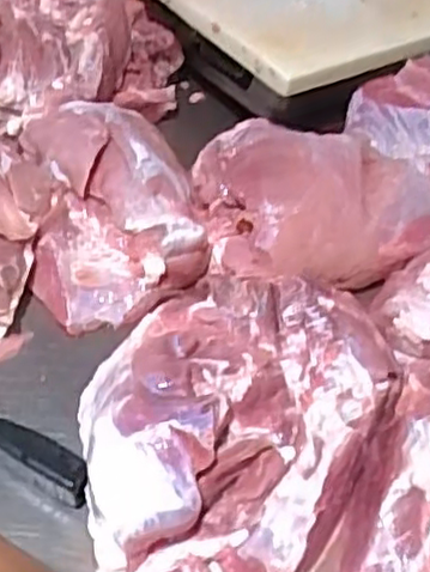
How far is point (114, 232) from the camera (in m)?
0.741
